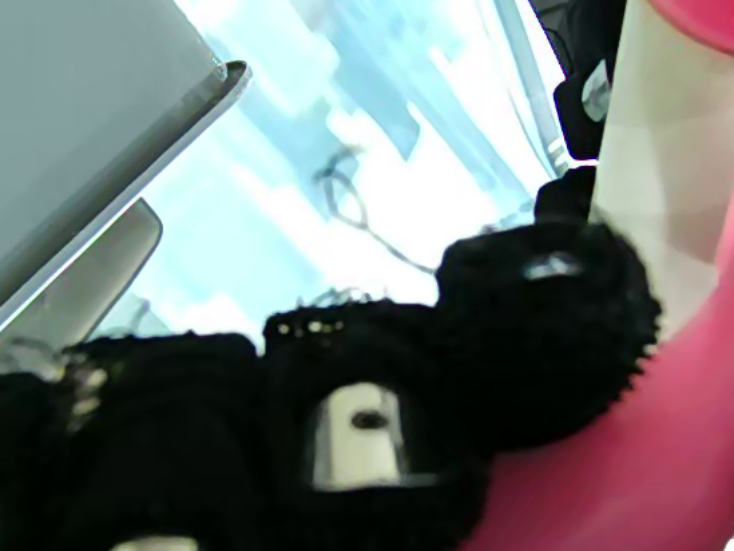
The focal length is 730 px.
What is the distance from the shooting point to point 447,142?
37.46 inches

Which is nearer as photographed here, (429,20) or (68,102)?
(68,102)

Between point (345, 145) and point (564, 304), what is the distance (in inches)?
28.71

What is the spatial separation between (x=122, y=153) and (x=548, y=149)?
1.029 metres

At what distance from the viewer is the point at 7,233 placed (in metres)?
0.234

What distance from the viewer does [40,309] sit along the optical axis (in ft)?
1.586

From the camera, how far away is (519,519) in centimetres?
7.2

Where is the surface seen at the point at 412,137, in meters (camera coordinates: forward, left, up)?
(0.889, -0.056, 0.169)

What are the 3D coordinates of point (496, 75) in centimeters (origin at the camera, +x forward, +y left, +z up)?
(111.6, -20.1, 30.8)

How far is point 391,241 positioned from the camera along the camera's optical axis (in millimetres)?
798

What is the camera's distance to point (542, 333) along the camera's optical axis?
2.44 inches

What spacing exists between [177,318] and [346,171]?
0.278 meters

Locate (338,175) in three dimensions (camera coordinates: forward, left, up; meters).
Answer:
(0.754, 0.028, 0.103)

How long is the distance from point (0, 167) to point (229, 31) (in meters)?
0.491

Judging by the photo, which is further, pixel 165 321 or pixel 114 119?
pixel 165 321

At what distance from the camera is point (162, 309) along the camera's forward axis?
0.557 metres

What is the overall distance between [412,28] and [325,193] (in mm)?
348

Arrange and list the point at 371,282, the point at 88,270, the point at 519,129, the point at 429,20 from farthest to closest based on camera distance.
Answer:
1. the point at 519,129
2. the point at 429,20
3. the point at 371,282
4. the point at 88,270

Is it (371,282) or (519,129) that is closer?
(371,282)

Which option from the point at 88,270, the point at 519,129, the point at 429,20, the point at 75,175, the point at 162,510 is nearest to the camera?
the point at 162,510

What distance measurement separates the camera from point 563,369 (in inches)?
2.45

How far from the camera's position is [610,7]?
0.156m

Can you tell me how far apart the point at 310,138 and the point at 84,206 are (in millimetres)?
499
